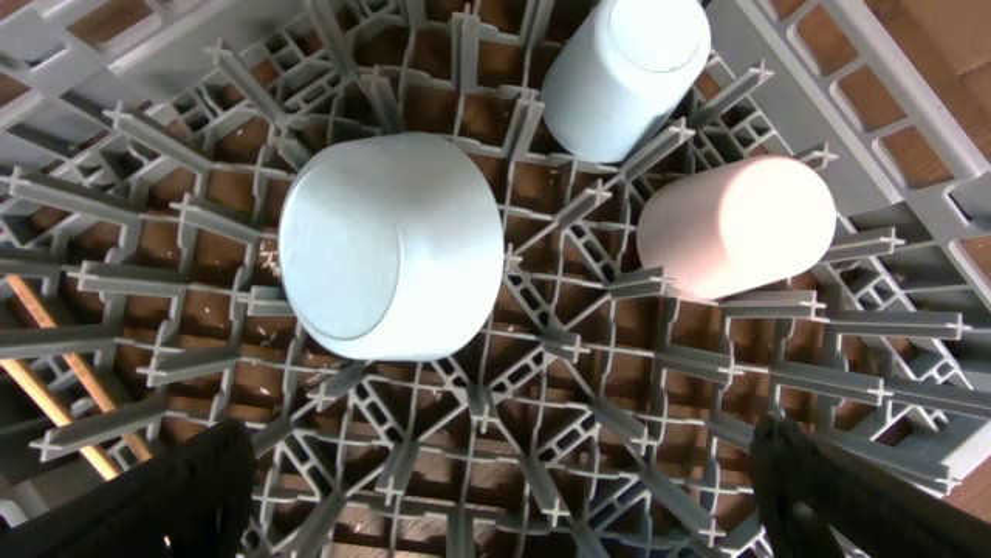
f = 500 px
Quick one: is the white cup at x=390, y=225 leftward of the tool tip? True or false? True.
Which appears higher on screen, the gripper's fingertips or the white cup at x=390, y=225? The white cup at x=390, y=225.
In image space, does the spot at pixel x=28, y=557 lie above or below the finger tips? Below.
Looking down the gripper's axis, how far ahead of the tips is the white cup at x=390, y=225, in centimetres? 12.4 centimetres.
